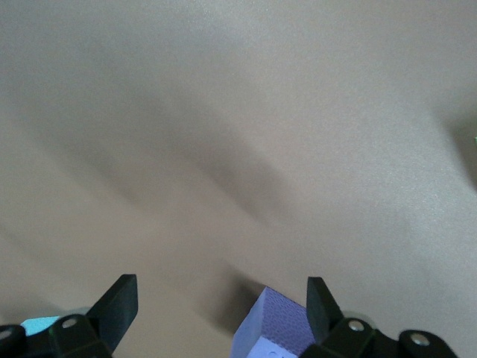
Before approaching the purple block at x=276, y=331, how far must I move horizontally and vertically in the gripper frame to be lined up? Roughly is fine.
Move 1 inch to the right and 2 inches down.
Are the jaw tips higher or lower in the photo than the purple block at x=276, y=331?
In the photo, the jaw tips appear higher than the purple block at x=276, y=331.
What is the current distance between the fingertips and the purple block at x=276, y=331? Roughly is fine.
About 3 inches straight-line.
